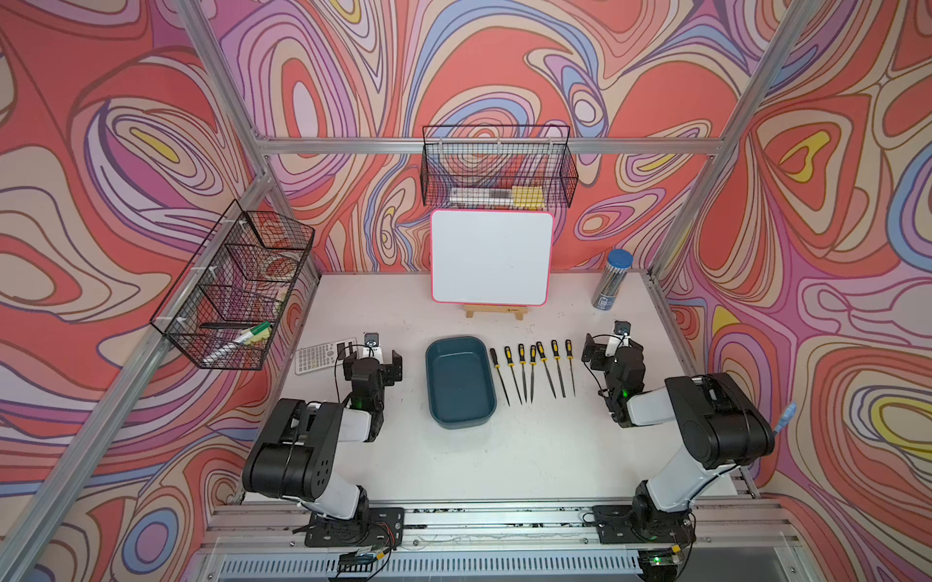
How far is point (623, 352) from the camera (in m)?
0.764
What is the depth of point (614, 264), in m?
0.988
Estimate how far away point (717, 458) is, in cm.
47.7
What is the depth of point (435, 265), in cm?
104.2
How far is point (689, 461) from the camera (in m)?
0.536
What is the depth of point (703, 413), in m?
0.499
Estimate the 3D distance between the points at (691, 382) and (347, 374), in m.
0.718
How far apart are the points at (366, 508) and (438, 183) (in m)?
0.820
